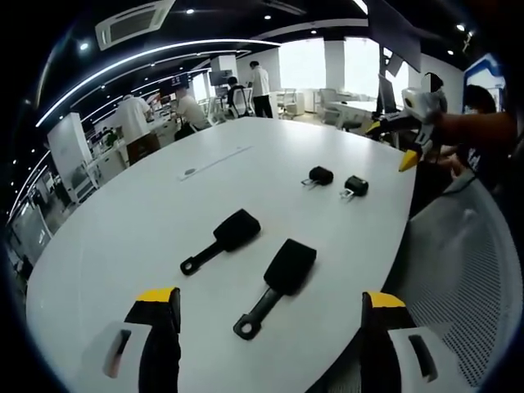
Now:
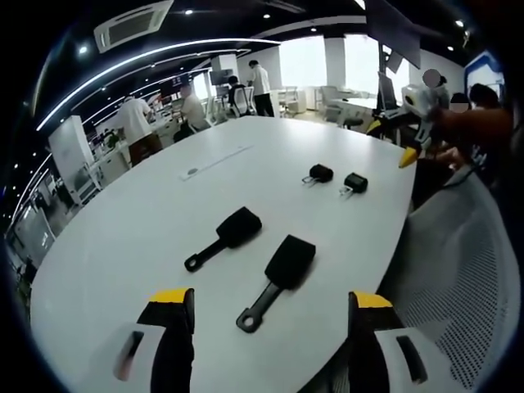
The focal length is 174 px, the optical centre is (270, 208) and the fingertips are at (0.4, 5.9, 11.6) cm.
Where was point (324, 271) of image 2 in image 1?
[325, 276]
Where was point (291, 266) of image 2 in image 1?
[291, 271]
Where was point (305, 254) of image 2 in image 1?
[306, 258]
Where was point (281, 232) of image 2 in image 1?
[280, 236]
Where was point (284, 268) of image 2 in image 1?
[283, 273]
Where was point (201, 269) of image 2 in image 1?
[197, 273]
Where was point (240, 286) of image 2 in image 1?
[237, 291]
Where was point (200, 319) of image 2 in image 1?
[193, 324]
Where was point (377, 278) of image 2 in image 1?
[380, 282]
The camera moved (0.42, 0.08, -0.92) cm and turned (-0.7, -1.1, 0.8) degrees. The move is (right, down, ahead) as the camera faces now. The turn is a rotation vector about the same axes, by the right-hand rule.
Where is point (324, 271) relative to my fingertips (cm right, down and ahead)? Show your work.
Match in image 1: (325, 276)
Lens distortion: small
Corrected for the turn = (325, 276) rotated by (0.7, 1.1, -0.8) degrees = (329, 273)
Parallax in x = 329 - 324 = 5 px, too small to triangulate
Depth: about 24.3 cm
Right of the camera: about 8.2 cm
Down from the camera: about 9.6 cm
Offset = (right, down, depth) - fingertips = (8.2, 9.6, 24.3) - (0.4, 5.9, 11.6) = (7.8, 3.7, 12.7) cm
Between the fingers? no
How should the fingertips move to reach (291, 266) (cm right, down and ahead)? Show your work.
Match in image 1: (291, 271)
Lens distortion: small
Corrected for the turn = (291, 271) rotated by (0.7, 1.1, -0.8) degrees = (295, 268)
Parallax in x = 295 - 291 = 4 px, too small to triangulate
Depth: about 22.5 cm
Right of the camera: about 2.8 cm
Down from the camera: about 7.9 cm
Offset = (right, down, depth) - fingertips = (2.8, 7.9, 22.5) - (0.4, 5.9, 11.6) = (2.4, 2.0, 10.9) cm
Between the fingers? no
